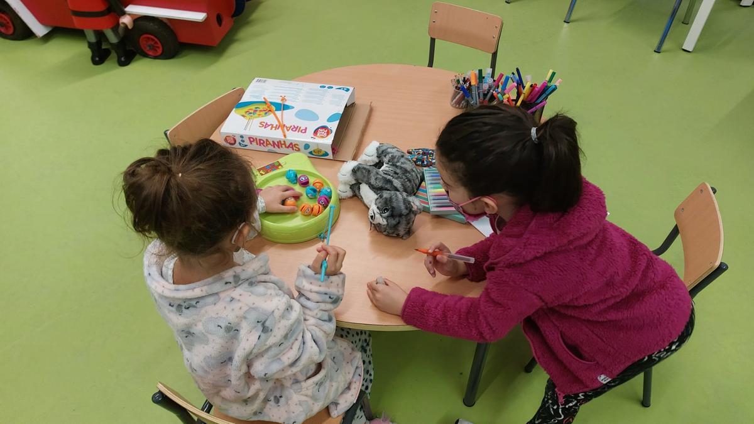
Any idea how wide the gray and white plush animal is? I'd say 0.156 m.
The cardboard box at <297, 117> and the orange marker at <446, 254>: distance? About 0.485 m, straight-line.
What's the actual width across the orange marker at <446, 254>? About 0.010 m, judging by the image.
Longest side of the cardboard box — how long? Probably 0.283 m.
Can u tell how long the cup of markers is I'd guess 0.225 m.
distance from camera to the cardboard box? Maybe 1.176 m.
